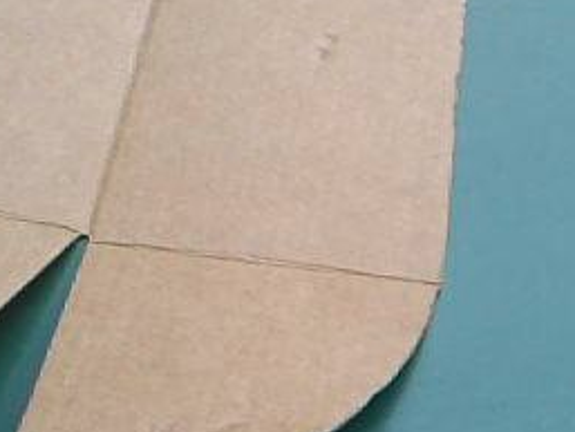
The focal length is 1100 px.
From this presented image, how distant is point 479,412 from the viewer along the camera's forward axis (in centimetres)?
26.9

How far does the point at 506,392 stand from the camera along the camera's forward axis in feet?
0.90

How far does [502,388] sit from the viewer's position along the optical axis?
0.897 feet

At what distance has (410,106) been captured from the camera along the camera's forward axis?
32.8cm

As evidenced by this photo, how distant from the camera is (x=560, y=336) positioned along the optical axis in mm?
283

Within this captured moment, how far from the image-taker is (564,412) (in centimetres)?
27.0

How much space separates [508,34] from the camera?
349 millimetres

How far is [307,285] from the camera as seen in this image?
288 mm
